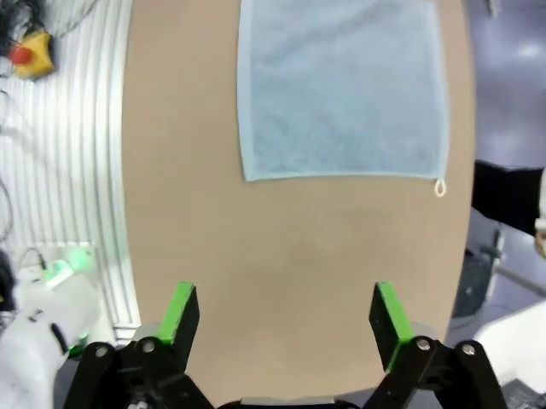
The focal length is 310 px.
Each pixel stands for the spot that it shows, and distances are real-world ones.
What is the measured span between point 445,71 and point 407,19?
11.4 centimetres

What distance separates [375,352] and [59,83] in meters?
0.824

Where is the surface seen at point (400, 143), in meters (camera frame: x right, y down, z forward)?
(0.201, -0.108, 0.458)

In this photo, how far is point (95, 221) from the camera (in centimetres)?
54.0

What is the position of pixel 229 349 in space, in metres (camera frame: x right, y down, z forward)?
(-0.077, 0.232, 0.479)

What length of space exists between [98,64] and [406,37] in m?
0.566

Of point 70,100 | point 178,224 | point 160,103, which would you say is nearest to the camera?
point 160,103

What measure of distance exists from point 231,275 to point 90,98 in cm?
43.0

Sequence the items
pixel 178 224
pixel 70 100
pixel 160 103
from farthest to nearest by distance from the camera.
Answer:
pixel 70 100
pixel 178 224
pixel 160 103

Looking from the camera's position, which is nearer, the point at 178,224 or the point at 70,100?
the point at 178,224

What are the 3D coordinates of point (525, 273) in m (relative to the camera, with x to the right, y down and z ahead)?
(1.915, 0.471, 1.758)

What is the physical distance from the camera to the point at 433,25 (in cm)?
42.8

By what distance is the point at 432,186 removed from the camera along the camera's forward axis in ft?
1.584

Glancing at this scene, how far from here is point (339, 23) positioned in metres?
0.407

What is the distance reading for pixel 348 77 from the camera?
426 mm

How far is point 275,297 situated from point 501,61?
2.046 metres

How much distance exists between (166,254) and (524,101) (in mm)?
2280

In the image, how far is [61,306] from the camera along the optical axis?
438 mm

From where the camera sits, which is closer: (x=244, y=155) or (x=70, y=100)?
(x=244, y=155)

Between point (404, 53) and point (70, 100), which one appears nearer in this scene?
point (404, 53)

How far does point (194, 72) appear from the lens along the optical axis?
1.288ft

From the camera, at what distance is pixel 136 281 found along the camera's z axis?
1.429 feet

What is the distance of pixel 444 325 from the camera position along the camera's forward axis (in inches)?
21.82
